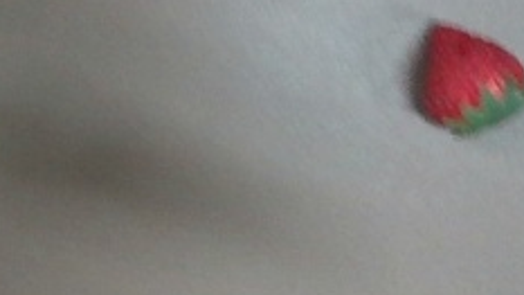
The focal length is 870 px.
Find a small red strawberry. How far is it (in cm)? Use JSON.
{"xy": [475, 79], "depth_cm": 26.2}
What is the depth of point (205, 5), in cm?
28.0
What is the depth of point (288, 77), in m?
0.284
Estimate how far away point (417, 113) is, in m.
0.288
